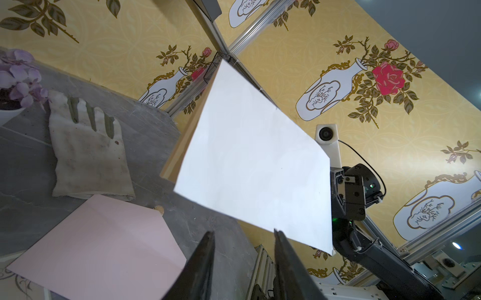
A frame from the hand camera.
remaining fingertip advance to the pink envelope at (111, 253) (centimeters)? 10.2
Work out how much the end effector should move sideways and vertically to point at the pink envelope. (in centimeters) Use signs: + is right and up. [-20.7, -17.5]
